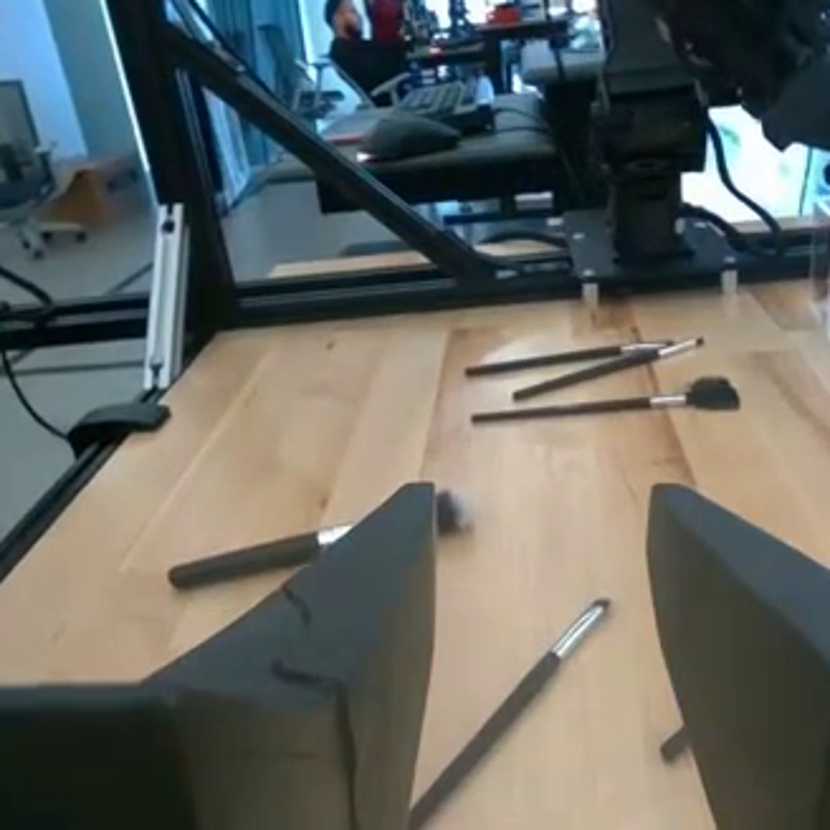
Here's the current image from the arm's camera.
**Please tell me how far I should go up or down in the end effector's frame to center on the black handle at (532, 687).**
down: 5.8 in

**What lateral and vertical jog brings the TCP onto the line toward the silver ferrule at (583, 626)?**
right: 1.3 in, then down: 5.7 in

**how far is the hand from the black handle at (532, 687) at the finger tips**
8.0 in

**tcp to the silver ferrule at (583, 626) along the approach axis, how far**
6.6 in

